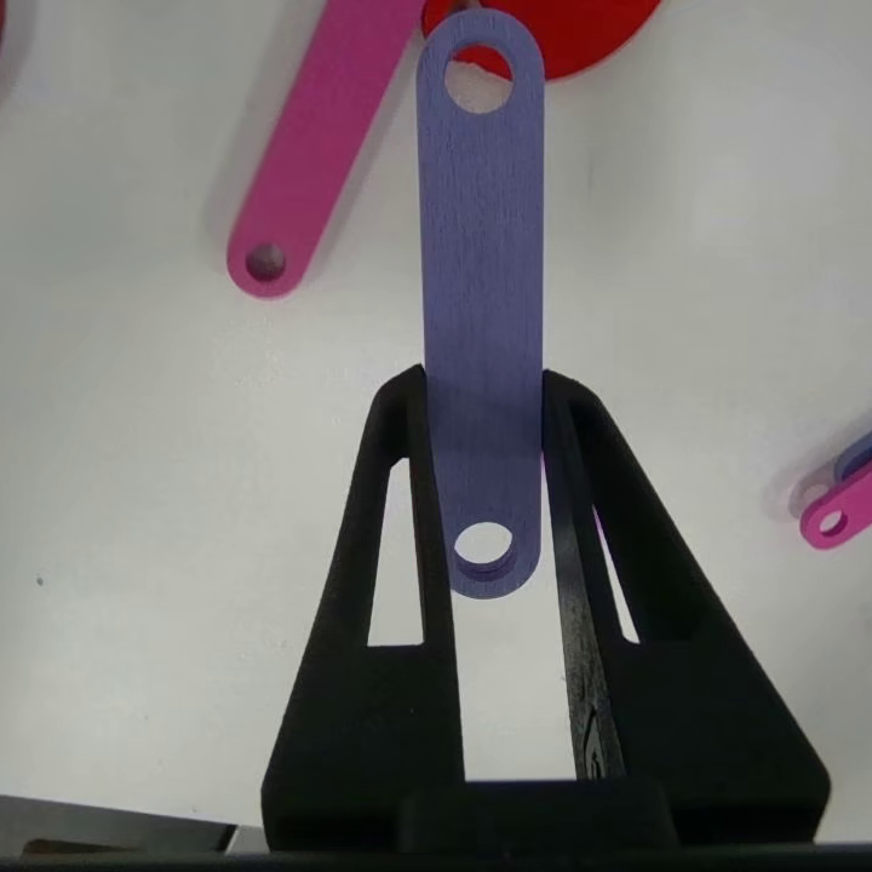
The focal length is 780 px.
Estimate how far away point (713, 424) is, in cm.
22.9
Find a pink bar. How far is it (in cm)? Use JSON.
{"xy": [316, 144], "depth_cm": 16.8}
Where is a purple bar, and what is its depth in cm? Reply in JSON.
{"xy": [480, 304], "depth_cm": 11.9}
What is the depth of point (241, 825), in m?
0.264
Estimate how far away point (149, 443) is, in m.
0.197
